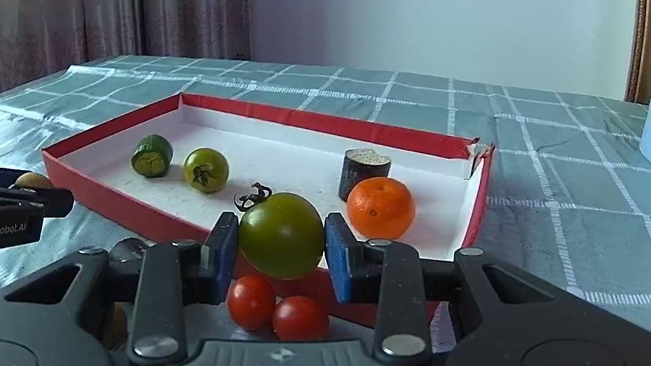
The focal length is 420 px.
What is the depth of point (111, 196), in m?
0.267
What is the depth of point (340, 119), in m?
0.380
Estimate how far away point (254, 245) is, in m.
0.136
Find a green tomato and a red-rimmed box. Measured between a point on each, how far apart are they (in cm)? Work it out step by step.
Green tomato: pixel (280, 233), depth ≈ 13.4 cm
Red-rimmed box: pixel (283, 149), depth ≈ 39.4 cm
Difference in the image plane ≈ 1.1 cm
Depth difference = 39.4 - 13.4 = 26.0 cm
Total distance = sqrt(difference in the image plane^2 + depth difference^2) = sqrt(1.1^2 + 26.0^2) = 26.0 cm
